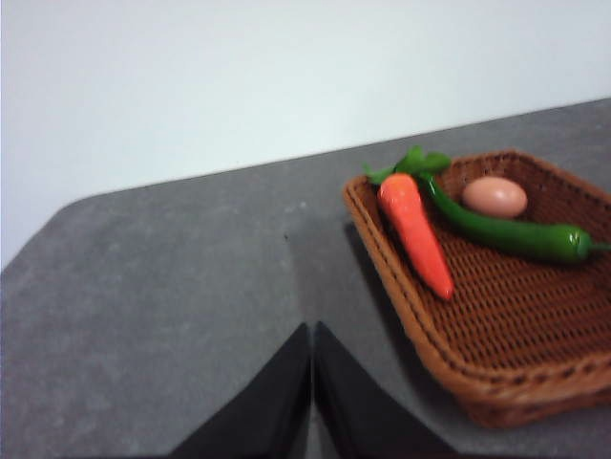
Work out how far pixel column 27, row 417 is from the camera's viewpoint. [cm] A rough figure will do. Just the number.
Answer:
31
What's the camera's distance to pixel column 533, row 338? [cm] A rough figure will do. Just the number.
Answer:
29
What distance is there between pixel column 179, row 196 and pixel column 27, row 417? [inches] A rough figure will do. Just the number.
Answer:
16
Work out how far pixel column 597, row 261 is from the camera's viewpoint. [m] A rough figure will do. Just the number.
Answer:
0.33
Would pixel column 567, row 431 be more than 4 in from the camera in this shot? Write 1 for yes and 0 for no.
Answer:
1
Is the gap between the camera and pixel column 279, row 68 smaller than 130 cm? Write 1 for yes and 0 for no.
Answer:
1
